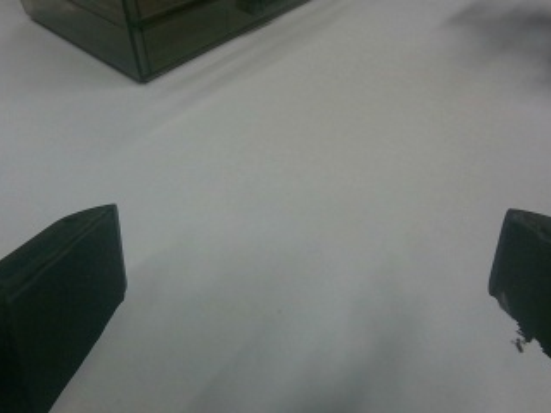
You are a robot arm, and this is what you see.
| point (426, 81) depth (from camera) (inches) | 10.3 |
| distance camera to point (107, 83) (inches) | 9.0 |
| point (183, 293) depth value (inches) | 5.7 |
